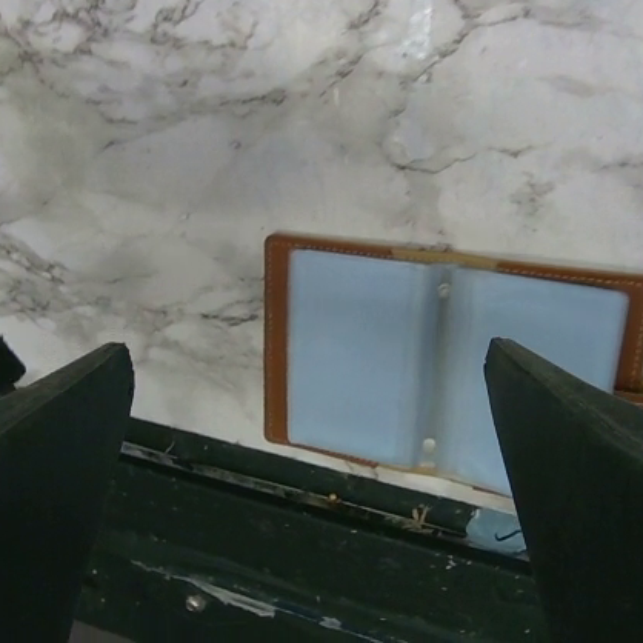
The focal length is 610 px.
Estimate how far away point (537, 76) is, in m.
0.219
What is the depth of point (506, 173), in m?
0.231
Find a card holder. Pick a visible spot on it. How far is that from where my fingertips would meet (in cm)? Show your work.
Where the fingertips would meet: at (307, 357), depth ≈ 14.9 cm
Card holder: at (380, 331), depth ≈ 25.5 cm
Forward = object depth - fingertip depth = 25.5 - 14.9 = 10.6 cm
Right of the fingertips ≈ 2.7 cm
Down from the fingertips ≈ 0.3 cm
Straight-line distance = √(forward² + right² + down²) = √(10.6² + 2.7² + 0.3²) = 10.9 cm
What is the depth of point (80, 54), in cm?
27.9
